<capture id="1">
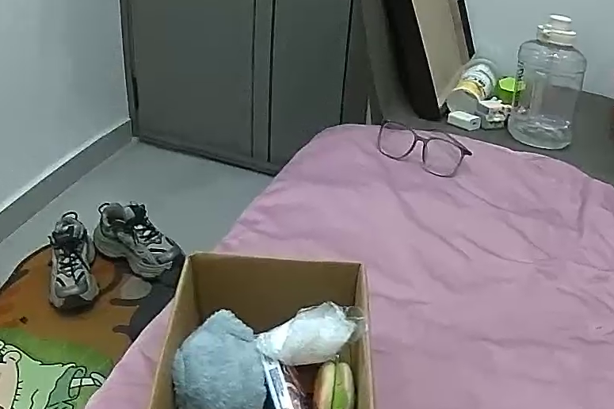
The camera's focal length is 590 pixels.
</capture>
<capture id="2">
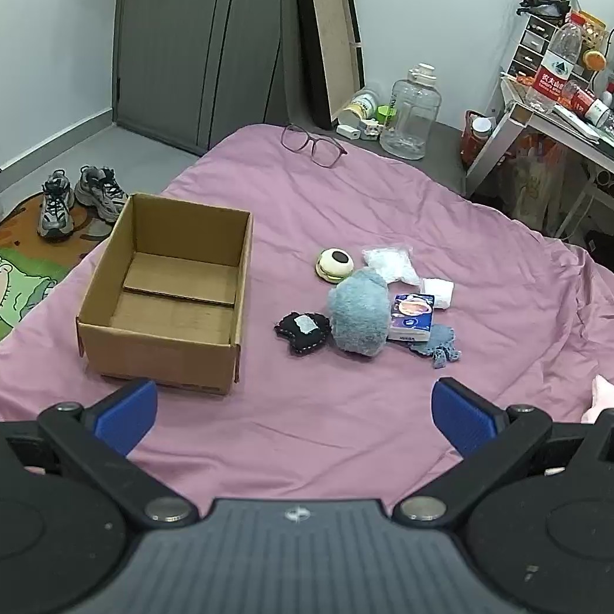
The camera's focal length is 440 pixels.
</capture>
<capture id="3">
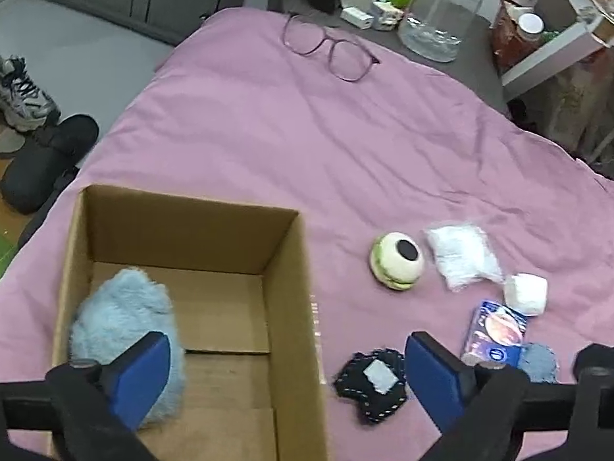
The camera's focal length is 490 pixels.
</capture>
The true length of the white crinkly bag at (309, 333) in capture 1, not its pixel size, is 8.2 cm.
